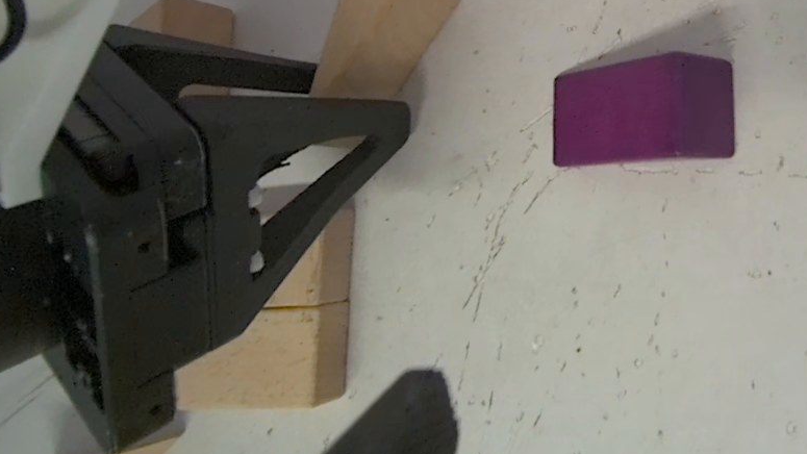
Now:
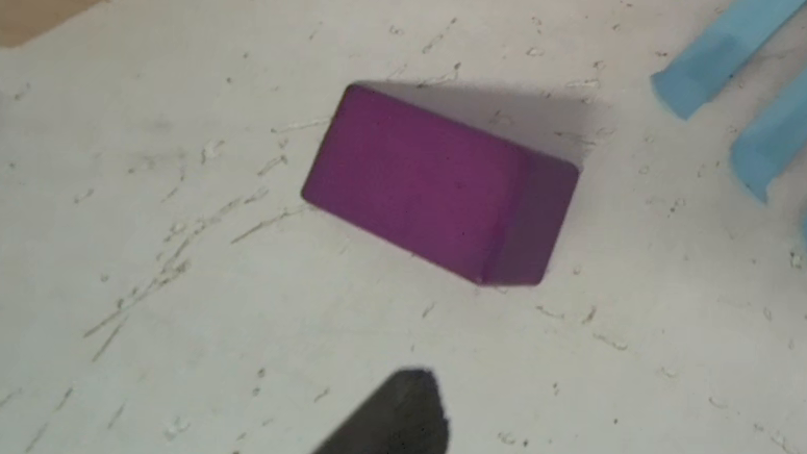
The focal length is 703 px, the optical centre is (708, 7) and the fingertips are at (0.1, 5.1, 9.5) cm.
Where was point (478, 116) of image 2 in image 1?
[641, 55]
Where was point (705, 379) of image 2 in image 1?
out of view
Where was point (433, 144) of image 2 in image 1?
[617, 83]
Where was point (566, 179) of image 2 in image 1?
[724, 73]
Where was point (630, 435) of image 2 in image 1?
out of view
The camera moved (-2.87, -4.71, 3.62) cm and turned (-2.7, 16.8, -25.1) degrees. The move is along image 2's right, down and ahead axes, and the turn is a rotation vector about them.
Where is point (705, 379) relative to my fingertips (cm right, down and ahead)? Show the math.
Match in image 1: out of view, so can't triangulate
Depth ~ 17.9 cm
Right of the camera ~ -0.1 cm
Down from the camera ~ 8.8 cm
From the fingertips = (right, down, depth) - fingertips = (-0.1, 8.8, 17.9) - (0.1, 5.1, 9.5) = (-0.2, 3.7, 8.4) cm
Would the fingertips close on that exact spot? no
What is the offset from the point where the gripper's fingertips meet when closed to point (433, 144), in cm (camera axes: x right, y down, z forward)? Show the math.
Match in image 1: (617, 83)
Lens distortion: small
With the camera's turn undone = (617, 83) rotated by (2.7, -16.8, 25.1) degrees = (381, -41)
Parallax in y = -41 - 144 = -185 px
Pixels from centre = -41 - 7 = -48 px
Depth = (focal length * move down - pixels from centre * move ahead) / parallax = (703 * (-4.71) - (-48) * 3.62) / (-185) = (-3311.13 - (-173.76)) / (-185) = -3137.37 / (-185) = 17.0 cm
Right of the camera ~ -6.7 cm
Down from the camera ~ 3.1 cm
From the fingertips = (right, down, depth) - fingertips = (-6.7, 3.1, 17.0) - (0.1, 5.1, 9.5) = (-6.8, -2.0, 7.5) cm
Would the fingertips close on that exact spot? no
